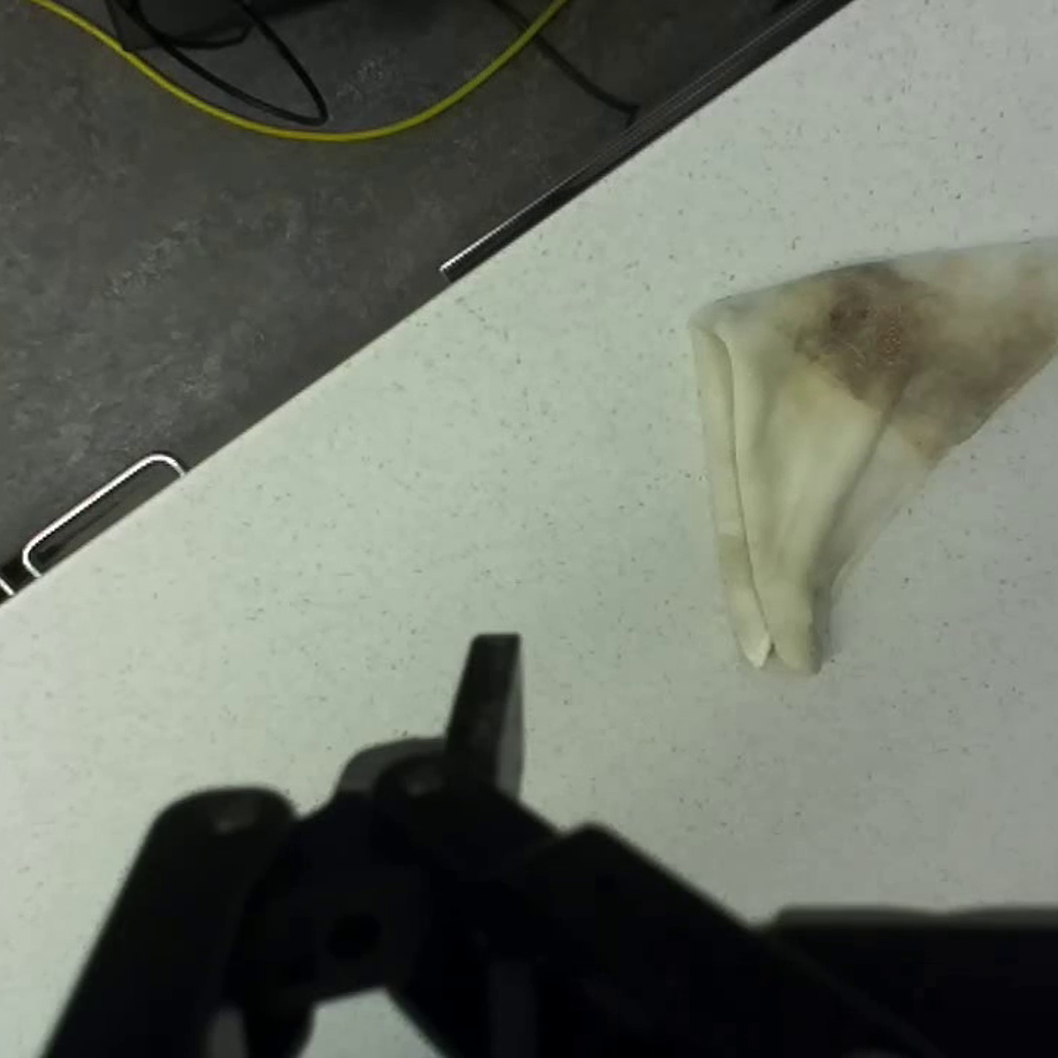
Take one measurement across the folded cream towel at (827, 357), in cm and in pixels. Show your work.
True span ≈ 13.0 cm
Edge pixels: (746, 292), (948, 453)
Apparent span = sqrt((948 - 746)^2 + (453 - 292)^2) = 258 px
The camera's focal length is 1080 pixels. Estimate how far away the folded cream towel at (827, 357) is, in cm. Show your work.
Depth = focal length * true span / apparent span = 1080 * 13.0 / 258 = 54.4 cm
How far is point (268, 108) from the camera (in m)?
1.326
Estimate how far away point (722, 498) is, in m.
0.530
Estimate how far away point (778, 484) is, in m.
0.518
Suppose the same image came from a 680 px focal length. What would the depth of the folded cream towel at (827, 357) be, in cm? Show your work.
Depth = focal length * true span / apparent span = 680 * 13.0 / 258 = 34.3 cm
